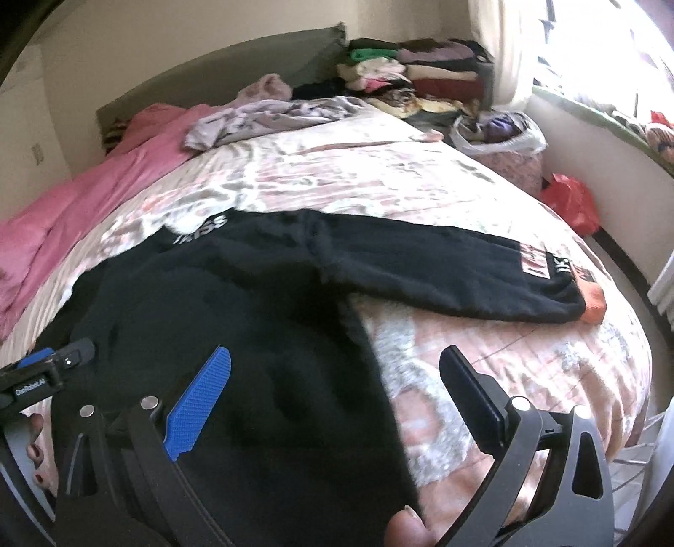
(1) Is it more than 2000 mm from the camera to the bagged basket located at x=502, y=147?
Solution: No.
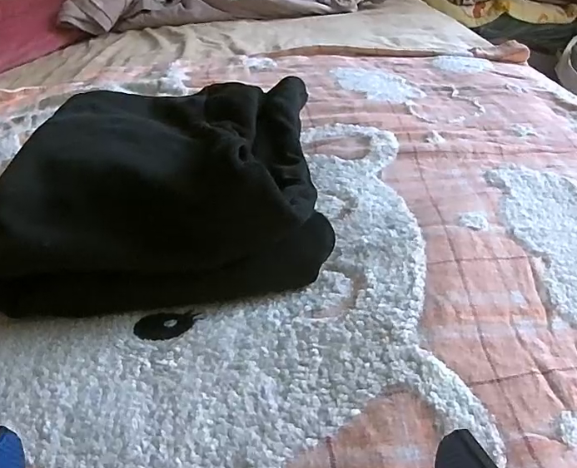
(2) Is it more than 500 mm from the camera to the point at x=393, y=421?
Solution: No.
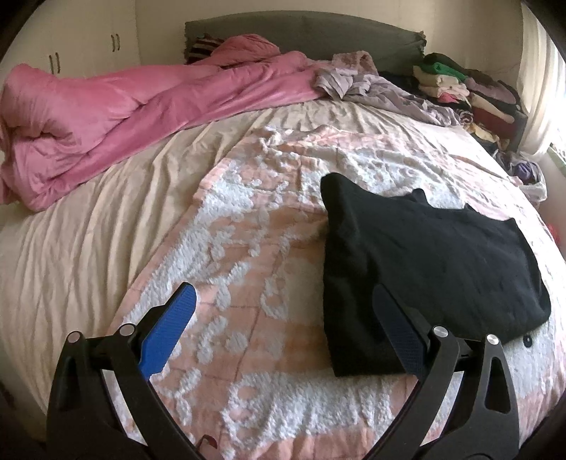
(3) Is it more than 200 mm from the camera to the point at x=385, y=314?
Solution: No.
